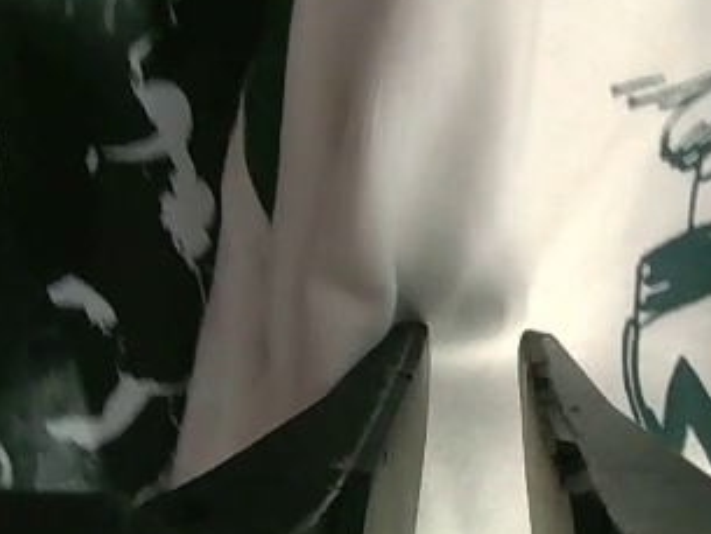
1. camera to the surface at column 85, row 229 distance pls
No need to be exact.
5 in from the camera.
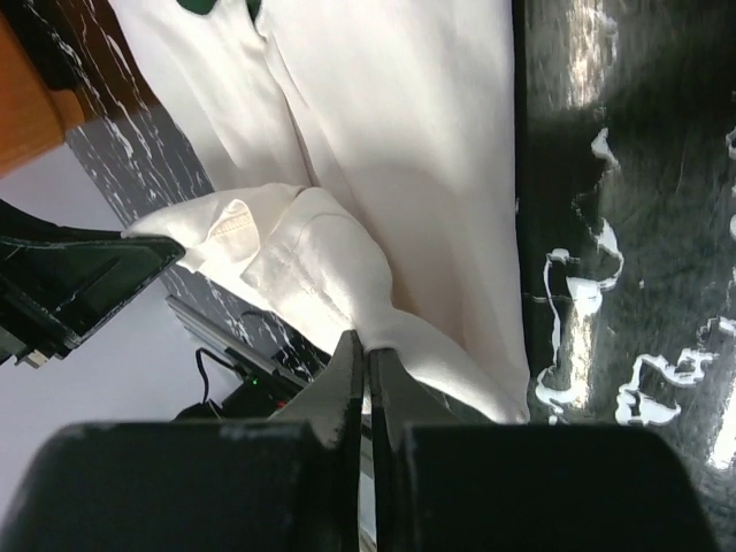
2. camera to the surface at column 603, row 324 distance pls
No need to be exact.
7 in from the camera.
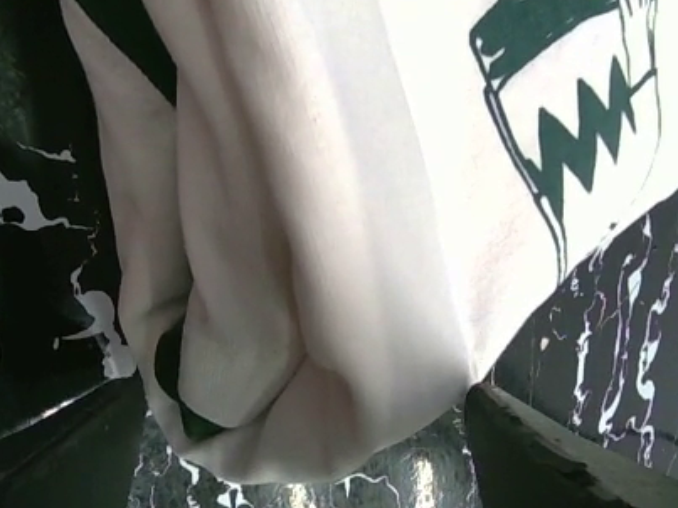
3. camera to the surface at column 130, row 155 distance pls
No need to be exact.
5 in from the camera.
